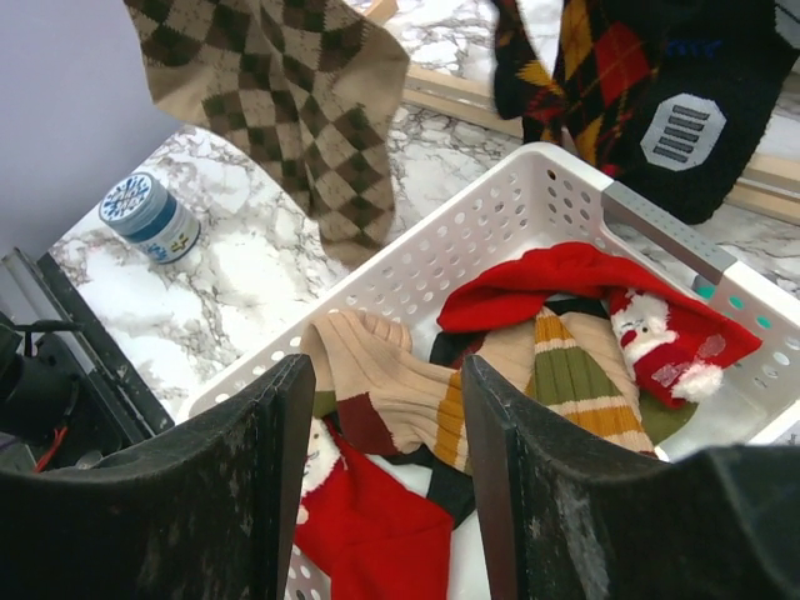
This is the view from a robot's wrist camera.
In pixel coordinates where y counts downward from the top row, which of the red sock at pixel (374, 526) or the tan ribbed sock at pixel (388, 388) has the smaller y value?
The tan ribbed sock.
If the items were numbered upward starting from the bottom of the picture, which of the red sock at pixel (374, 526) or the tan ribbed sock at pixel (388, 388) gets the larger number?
The tan ribbed sock.
